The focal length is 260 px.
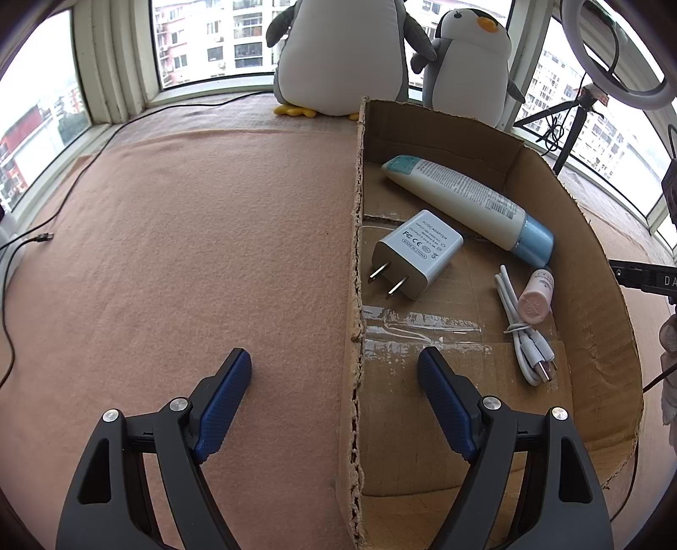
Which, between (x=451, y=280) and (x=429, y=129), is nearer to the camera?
(x=451, y=280)

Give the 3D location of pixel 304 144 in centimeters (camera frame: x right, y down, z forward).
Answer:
(-2.8, -13.6, 23.2)

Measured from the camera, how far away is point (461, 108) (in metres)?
0.263

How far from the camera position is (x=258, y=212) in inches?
6.84

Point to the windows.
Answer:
(239,33)

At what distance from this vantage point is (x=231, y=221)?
16.8cm

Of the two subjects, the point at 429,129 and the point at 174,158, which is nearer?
the point at 429,129

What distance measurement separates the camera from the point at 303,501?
0.085 metres

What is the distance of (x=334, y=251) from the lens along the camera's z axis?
159 mm

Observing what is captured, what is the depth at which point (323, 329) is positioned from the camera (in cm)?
13.1

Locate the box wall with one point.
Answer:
[358,253]

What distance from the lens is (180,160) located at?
0.213 m

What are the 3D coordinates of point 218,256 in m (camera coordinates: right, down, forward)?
(-0.072, -0.016, 0.151)

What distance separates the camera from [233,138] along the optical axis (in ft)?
0.775

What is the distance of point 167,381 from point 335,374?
8.8 cm

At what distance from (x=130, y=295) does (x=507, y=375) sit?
0.769 feet

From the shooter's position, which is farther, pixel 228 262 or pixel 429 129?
pixel 429 129

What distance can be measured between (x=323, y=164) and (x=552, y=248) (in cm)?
20.7

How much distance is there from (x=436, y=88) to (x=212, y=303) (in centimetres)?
36.6
